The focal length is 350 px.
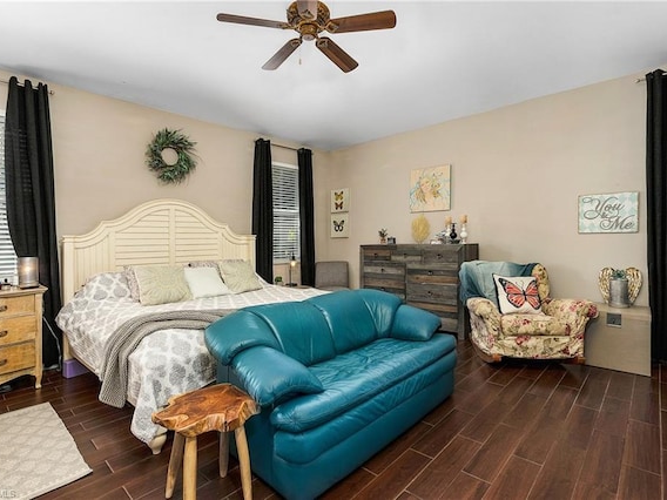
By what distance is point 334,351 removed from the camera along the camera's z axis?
95.2 inches

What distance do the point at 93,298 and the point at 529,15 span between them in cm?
422

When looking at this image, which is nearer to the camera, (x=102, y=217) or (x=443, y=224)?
(x=102, y=217)

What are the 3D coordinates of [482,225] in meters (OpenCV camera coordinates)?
(1.91, -0.31, 4.45)

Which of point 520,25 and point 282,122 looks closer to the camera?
point 520,25

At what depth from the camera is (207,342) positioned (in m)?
1.97

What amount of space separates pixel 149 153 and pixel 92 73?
3.14ft

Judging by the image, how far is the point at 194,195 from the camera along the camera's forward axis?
14.8 ft

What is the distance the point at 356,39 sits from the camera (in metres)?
2.81

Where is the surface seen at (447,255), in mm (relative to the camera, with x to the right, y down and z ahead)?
(1402, 64, 4230)

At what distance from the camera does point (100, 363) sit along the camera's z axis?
2514 millimetres

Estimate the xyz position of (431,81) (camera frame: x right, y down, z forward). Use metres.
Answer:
(1.00, -1.72, 3.53)

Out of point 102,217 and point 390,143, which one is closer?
point 102,217

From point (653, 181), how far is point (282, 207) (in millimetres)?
4481

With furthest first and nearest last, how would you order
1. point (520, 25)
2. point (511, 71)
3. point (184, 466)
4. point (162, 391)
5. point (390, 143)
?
point (390, 143), point (511, 71), point (520, 25), point (162, 391), point (184, 466)

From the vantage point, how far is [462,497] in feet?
5.37

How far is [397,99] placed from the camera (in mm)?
3978

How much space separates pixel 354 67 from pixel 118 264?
121 inches

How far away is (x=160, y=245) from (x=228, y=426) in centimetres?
311

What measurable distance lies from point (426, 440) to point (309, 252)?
13.0ft

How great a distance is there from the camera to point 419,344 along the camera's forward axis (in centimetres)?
251

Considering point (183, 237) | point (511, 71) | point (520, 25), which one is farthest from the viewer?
point (183, 237)

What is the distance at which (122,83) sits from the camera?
352 cm
